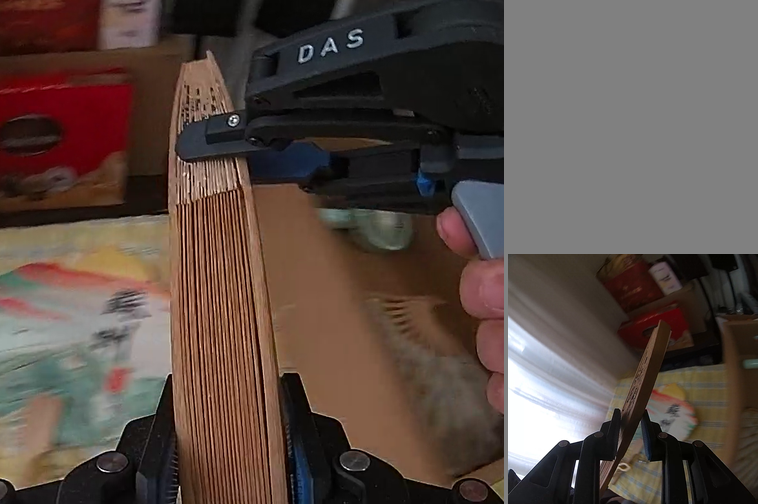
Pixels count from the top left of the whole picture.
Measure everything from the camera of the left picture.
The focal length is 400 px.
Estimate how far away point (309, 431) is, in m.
0.09
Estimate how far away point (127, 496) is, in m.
0.07
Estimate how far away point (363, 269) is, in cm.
44.6
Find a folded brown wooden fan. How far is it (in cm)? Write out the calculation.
Pixel: (222, 320)
Edges: (171, 312), (268, 302)
Apparent size = sqrt((268 - 171)^2 + (312 - 302)^2) = 98 px
Real size: about 2.8 cm
Distance from the camera = focal length * real size / apparent size = 400 * 2.8 / 98 = 11.4 cm
